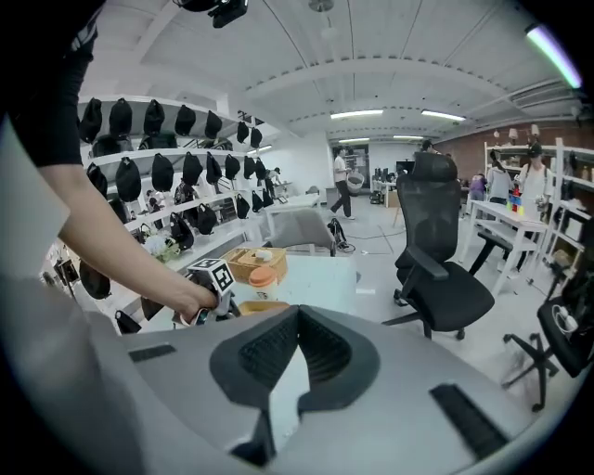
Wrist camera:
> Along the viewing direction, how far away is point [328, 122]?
3790 millimeters
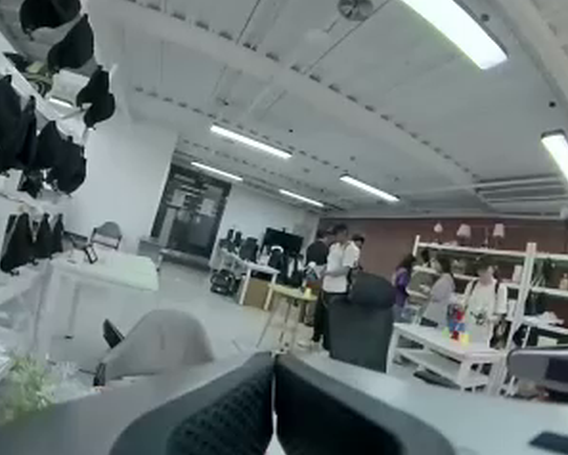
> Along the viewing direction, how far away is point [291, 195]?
5213 millimeters
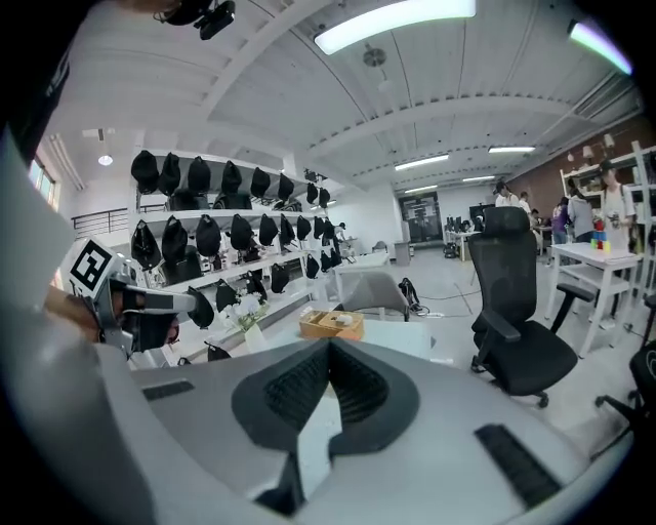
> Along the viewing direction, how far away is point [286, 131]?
2011 millimeters
